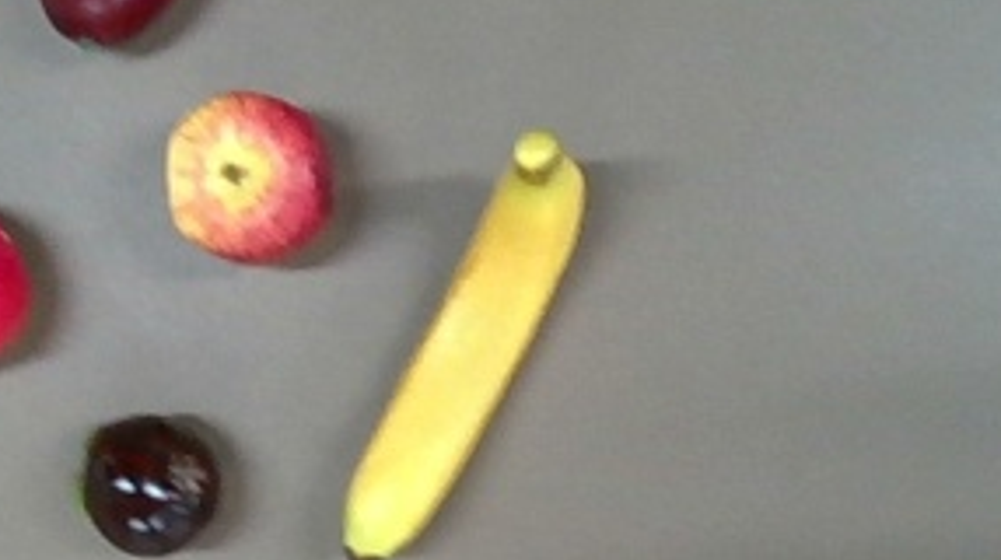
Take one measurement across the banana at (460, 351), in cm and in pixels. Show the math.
Actual span ~ 3.7 cm
Edge pixels: (429, 336), (510, 376)
Span in the image = sqrt((510 - 429)**2 + (376 - 336)**2) = 90 px
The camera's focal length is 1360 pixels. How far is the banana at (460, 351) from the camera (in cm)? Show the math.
Distance = focal length * actual span / span in the image = 1360 * 3.7 / 90 = 55.9 cm
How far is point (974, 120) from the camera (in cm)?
56.4
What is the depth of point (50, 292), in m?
0.613
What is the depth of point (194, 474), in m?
0.568
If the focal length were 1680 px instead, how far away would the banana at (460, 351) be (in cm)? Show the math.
Distance = focal length * actual span / span in the image = 1680 * 3.7 / 90 = 69.1 cm
